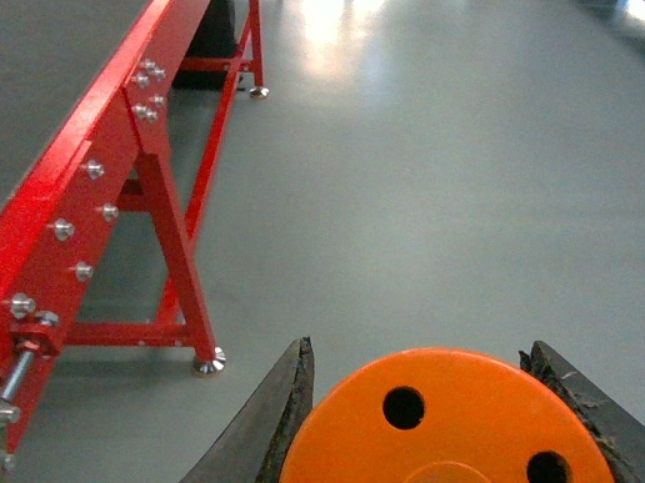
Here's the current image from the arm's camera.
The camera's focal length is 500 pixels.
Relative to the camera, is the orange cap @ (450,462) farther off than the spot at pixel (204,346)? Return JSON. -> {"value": false}
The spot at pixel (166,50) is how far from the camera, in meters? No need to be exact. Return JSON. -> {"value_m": 0.79}
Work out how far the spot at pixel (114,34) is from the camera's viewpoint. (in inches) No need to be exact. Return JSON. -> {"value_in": 27}
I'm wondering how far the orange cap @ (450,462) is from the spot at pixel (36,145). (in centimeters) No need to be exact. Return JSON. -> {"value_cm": 53}
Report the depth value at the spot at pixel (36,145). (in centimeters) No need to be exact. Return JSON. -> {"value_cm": 49}
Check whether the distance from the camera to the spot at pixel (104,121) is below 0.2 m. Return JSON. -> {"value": false}
